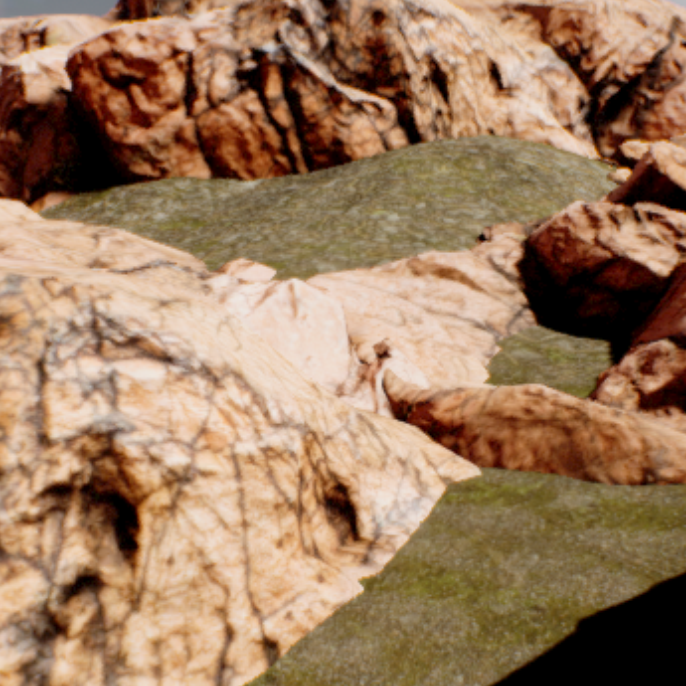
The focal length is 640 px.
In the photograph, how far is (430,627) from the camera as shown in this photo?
9933 mm

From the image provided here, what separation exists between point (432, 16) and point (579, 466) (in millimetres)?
46986

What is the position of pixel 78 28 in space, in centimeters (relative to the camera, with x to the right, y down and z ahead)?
(-2515, -3011, 6416)

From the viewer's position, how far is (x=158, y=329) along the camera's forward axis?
10699 mm

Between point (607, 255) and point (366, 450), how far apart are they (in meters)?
14.0

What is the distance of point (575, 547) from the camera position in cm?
1108

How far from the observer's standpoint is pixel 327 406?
12.9 m

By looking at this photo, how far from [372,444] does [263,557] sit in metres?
3.88

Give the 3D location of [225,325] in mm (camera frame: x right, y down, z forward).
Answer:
(-2267, -327, 12795)

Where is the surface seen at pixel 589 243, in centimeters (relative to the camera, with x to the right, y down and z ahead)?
(925, -366, 2326)

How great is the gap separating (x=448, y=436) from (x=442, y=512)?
2.65 meters

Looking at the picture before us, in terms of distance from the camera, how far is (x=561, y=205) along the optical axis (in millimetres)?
38052

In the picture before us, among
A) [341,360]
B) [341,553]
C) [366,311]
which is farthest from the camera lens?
[366,311]

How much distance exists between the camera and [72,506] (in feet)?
29.1

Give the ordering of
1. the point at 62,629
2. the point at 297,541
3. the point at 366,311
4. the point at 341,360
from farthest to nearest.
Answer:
the point at 366,311 → the point at 341,360 → the point at 297,541 → the point at 62,629

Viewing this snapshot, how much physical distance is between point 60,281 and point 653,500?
1136 cm

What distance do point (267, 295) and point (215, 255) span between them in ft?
51.9

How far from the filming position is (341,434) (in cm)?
1302

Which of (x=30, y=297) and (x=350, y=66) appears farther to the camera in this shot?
(x=350, y=66)

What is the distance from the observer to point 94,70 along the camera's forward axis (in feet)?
161

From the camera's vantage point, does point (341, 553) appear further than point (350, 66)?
No

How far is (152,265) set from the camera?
18277 millimetres

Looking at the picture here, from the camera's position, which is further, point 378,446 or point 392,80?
point 392,80
